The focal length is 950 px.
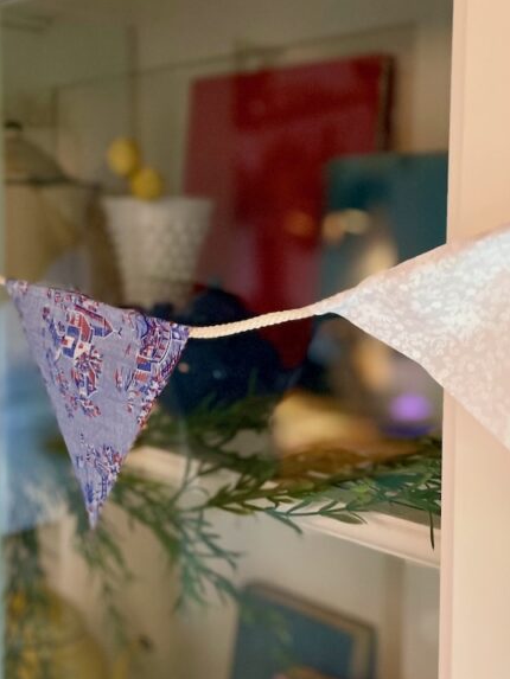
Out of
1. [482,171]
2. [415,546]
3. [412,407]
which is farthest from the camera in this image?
[412,407]

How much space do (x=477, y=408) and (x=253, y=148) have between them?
0.53 m

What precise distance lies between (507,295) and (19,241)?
21.7 inches

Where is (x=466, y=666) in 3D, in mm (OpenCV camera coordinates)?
(108, 167, 497)

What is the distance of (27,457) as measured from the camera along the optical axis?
0.90 m

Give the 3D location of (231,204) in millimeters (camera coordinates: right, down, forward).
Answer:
(-22, -131, 909)

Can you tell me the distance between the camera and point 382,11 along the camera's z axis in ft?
2.22

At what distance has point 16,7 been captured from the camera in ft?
2.54

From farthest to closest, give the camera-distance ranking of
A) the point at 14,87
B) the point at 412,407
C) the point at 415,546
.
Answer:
the point at 14,87 > the point at 412,407 > the point at 415,546

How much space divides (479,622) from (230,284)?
1.34 ft

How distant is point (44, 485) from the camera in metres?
0.90

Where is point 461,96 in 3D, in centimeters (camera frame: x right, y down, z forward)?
(10, -12, 47)

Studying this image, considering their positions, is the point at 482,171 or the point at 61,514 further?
the point at 61,514

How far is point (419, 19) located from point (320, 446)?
30cm

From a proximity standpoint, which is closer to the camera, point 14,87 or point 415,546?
point 415,546

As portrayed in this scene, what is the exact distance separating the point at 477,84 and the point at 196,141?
0.50 metres

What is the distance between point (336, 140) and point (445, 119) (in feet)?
0.81

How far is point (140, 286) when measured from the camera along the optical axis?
2.79 ft

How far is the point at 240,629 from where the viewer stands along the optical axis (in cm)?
91

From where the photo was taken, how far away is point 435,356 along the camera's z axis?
43 cm

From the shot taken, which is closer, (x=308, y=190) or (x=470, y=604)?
(x=470, y=604)

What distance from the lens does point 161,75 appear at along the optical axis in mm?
881

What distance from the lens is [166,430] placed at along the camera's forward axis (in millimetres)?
799
